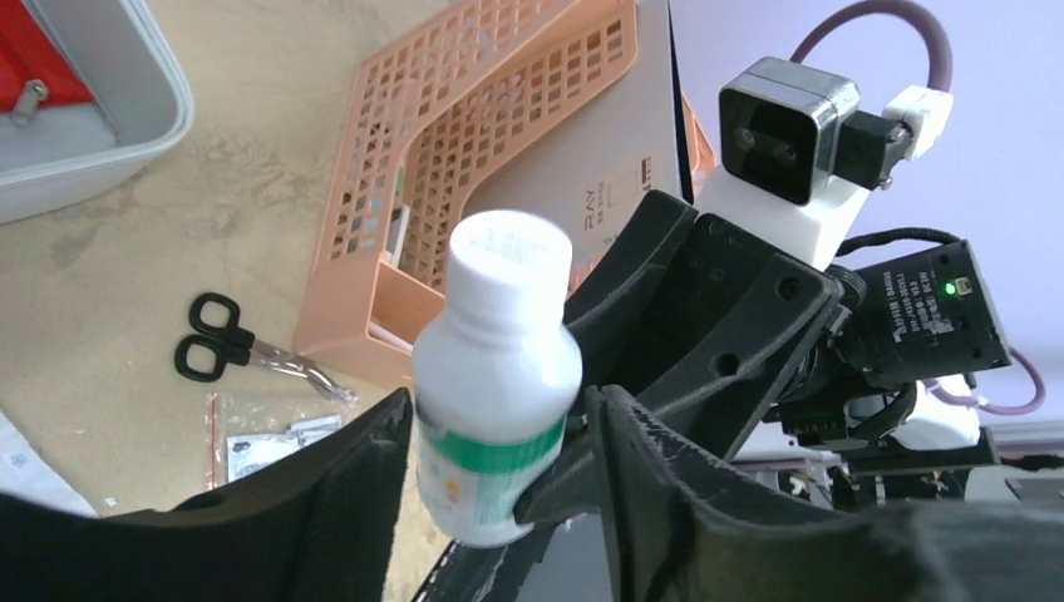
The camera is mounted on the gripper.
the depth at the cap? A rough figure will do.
12 centimeters.
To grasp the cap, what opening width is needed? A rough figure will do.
3 centimeters.
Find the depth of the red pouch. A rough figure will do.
30 centimeters.
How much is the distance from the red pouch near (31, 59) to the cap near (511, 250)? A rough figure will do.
35 centimeters.
